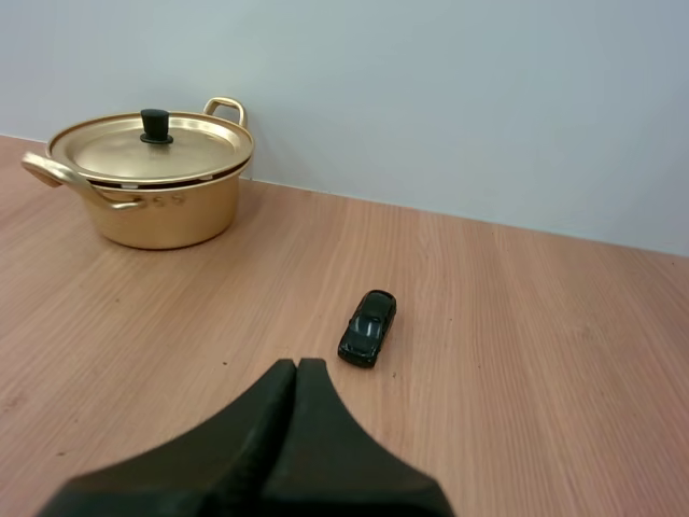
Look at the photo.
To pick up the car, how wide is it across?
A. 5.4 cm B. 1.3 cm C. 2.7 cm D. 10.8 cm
C
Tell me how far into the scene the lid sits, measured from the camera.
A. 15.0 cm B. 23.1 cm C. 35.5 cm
C
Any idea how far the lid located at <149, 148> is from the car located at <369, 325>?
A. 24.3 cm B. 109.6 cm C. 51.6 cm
A
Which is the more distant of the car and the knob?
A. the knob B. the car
A
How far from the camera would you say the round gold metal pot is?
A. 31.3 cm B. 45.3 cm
A
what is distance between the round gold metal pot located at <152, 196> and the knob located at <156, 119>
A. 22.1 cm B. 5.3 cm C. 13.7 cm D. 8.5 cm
D
